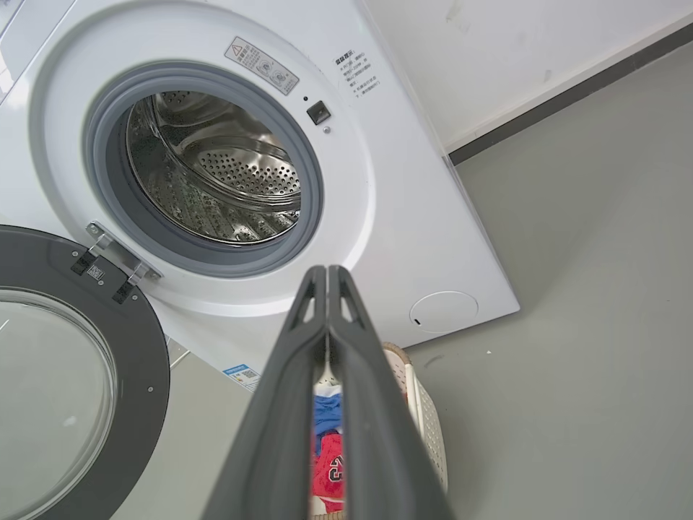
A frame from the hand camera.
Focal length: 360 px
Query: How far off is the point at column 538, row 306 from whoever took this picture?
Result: The picture puts the point at column 538, row 306 at a depth of 63.9 centimeters.
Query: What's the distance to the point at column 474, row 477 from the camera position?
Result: Along the camera's viewing axis, the point at column 474, row 477 is 51.9 centimeters out.
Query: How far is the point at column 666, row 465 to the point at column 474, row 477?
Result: Taking depth into account, the point at column 666, row 465 and the point at column 474, row 477 are 22.4 centimeters apart.
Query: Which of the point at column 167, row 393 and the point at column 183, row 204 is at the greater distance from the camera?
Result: Of the point at column 167, row 393 and the point at column 183, row 204, the one with the larger depth is the point at column 183, row 204.
